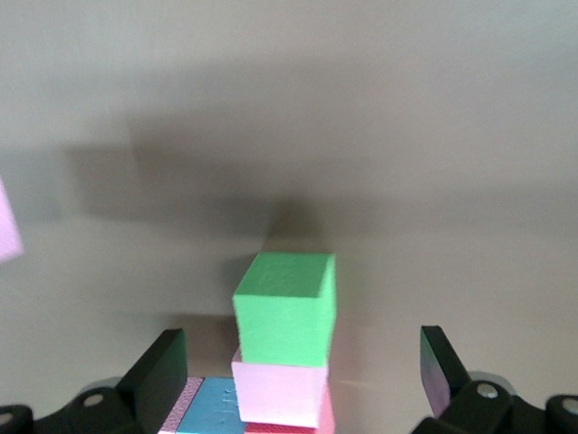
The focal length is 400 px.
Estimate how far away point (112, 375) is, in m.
0.395
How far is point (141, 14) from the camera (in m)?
0.271
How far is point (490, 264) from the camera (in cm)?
29.9
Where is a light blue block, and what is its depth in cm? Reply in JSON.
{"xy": [212, 414], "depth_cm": 33.6}
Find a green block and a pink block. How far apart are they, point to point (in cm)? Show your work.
Green block: pixel (284, 296), depth ≈ 26.6 cm
Pink block: pixel (282, 395), depth ≈ 29.3 cm
Difference in the image plane ≈ 8.2 cm
Depth difference = 29.3 − 26.6 = 2.7 cm
Distance = √(difference in the image plane² + depth difference²) = √(8.2² + 2.7²) = 8.6 cm
